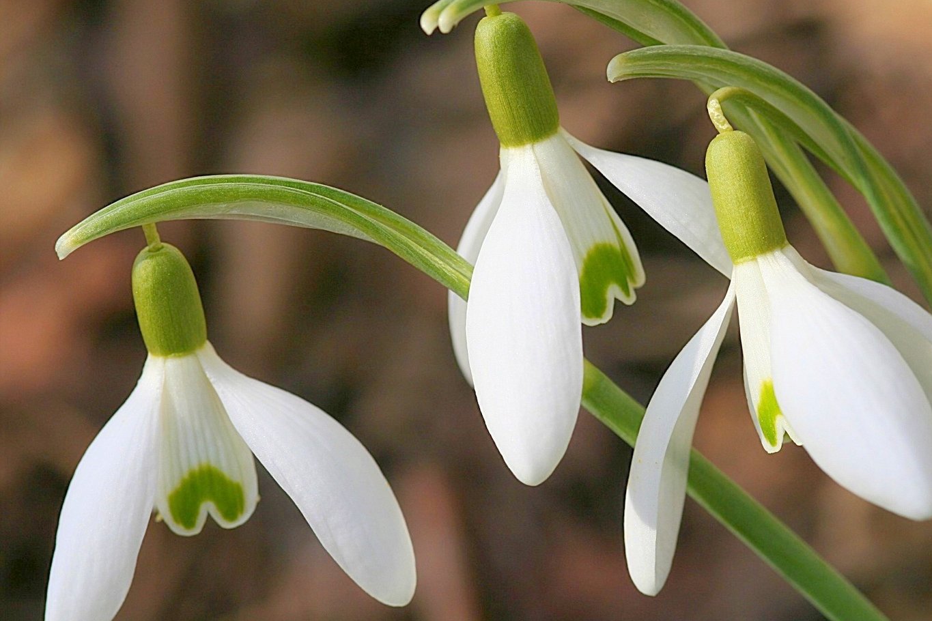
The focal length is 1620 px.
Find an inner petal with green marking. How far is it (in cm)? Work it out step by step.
Location: (588, 230)
Edges: (553, 136), (613, 310)
Apparent size = √((613 - 553)² + (310 - 136)²) = 184 px
True size ≈ 1.4 cm
Distance = focal length × true size / apparent size = 1620 × 1.4 / 184 = 12.3 cm
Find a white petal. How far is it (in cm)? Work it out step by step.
Location: (526, 327)
Edges: (520, 151), (530, 483)
Apparent size = √((530 - 520)² + (483 - 151)²) = 332 px
True size ≈ 2.2 cm
Distance = focal length × true size / apparent size = 1620 × 2.2 / 332 = 10.7 cm
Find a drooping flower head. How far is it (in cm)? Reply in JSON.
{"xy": [804, 376], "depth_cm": 10.3}
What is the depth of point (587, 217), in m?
0.118
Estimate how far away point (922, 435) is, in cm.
10.0
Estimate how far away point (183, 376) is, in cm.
12.2
